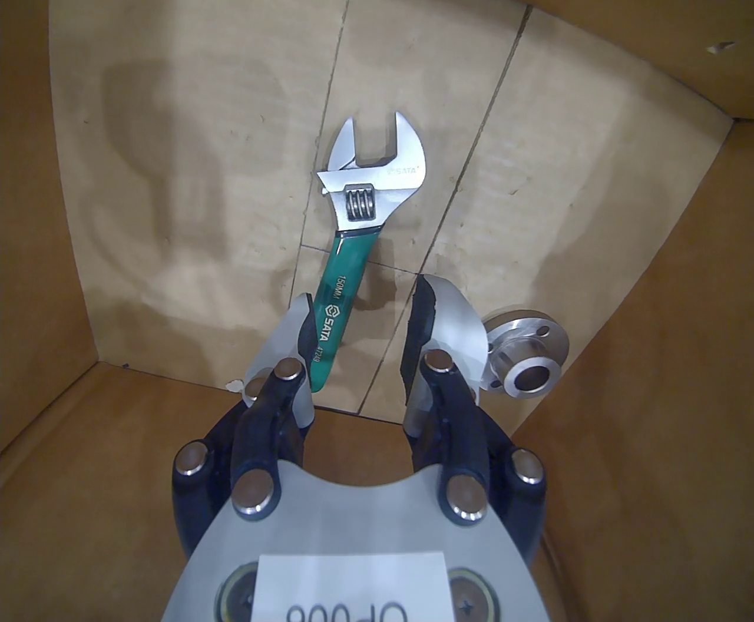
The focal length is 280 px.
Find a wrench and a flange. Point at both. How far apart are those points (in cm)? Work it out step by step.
Wrench: at (366, 176), depth ≈ 11.0 cm
Flange: at (523, 356), depth ≈ 14.0 cm
Offset across the image ≈ 11.1 cm
Depth offset = 14.0 - 11.0 = 3.0 cm
Total distance = √(offset across the image² + depth offset²) = √(11.1² + 3.0²) = 11.5 cm
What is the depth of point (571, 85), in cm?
9.6
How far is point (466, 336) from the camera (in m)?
0.096
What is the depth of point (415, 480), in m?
0.060
